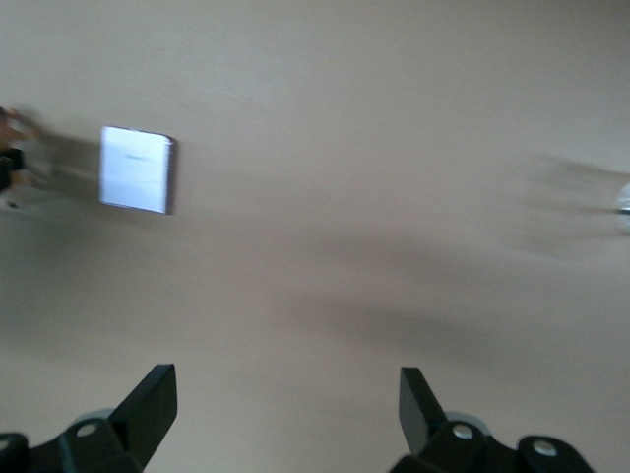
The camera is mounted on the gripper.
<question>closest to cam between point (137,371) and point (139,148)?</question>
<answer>Point (139,148).</answer>
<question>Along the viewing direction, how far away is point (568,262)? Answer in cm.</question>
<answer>Approx. 41.9 centimetres.</answer>
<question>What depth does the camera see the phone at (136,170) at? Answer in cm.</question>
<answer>Approx. 41.3 centimetres.</answer>
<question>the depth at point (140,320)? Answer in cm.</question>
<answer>Approx. 46.7 centimetres.</answer>
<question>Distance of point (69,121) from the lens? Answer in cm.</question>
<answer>Approx. 42.3 centimetres.</answer>
